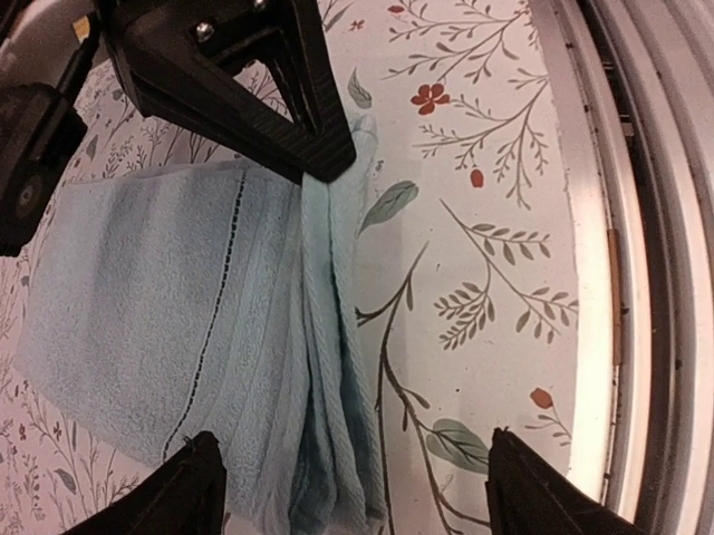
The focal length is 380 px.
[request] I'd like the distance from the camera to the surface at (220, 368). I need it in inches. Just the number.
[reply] 6.4
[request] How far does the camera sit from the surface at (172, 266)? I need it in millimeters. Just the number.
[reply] 189
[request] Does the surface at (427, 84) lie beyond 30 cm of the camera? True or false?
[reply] False.
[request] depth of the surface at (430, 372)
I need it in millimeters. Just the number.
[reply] 131
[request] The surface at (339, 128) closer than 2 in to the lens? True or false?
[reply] False.
